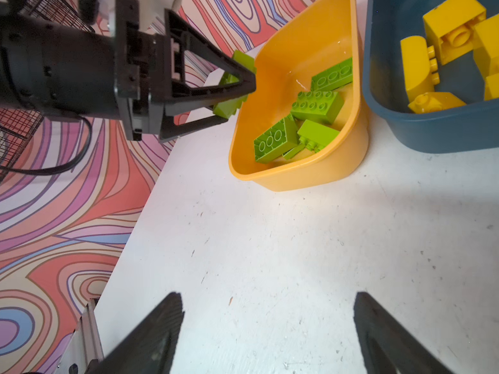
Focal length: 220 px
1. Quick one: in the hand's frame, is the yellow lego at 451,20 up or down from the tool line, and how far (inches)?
Up: 5 inches.
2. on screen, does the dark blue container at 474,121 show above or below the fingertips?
Above.
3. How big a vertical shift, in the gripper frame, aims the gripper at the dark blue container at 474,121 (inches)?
Up: 2 inches.
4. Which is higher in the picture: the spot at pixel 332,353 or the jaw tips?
The jaw tips.
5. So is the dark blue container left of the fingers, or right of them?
Right.
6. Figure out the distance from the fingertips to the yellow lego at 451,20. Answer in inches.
10 inches.
